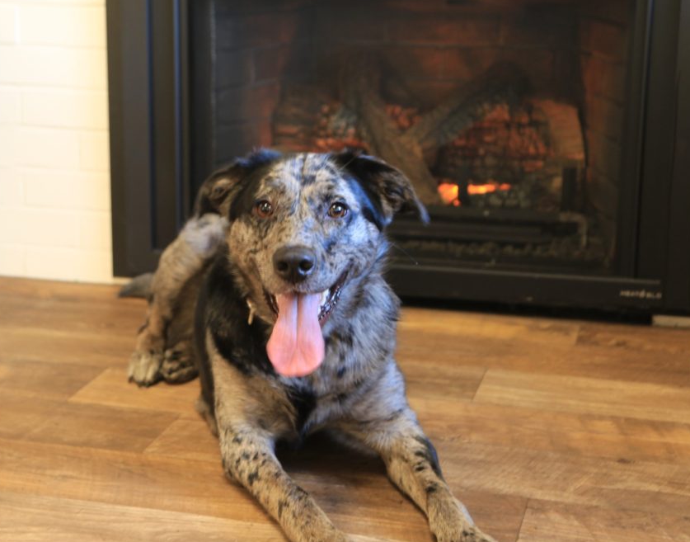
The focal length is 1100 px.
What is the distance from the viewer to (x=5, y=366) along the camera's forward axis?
302cm

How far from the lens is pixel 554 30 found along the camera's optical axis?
11.1ft

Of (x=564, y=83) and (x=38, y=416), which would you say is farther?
(x=564, y=83)

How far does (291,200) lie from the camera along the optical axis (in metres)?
2.32

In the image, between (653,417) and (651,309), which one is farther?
(651,309)

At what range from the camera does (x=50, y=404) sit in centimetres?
277

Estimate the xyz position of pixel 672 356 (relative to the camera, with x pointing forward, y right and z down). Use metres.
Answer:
(3.16, 0.93, 0.24)

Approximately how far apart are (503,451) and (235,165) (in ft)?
2.92

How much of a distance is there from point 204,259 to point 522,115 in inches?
46.4

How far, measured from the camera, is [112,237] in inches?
145

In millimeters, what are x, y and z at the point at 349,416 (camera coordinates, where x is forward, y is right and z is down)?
(2405, 9, 315)

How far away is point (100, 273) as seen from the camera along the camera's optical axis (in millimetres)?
3768

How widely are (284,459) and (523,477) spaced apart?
0.53m

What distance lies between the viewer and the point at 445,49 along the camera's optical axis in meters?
3.46

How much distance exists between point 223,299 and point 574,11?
4.98 ft

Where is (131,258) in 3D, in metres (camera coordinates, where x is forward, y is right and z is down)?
(3.65, -0.71, -0.04)

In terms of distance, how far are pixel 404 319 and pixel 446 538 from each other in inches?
56.1

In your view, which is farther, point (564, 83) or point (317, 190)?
point (564, 83)

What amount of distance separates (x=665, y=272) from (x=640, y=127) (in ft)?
1.45

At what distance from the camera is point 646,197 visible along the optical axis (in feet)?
10.7

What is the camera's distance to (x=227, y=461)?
7.56 ft
